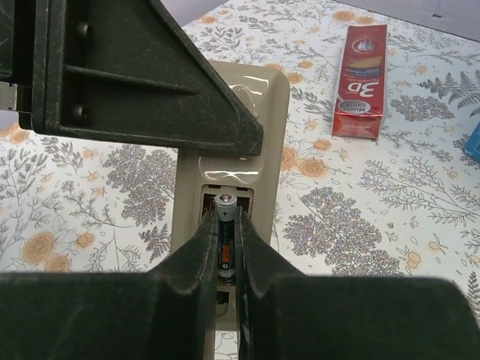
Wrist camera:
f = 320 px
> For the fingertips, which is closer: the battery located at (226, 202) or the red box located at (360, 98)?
battery
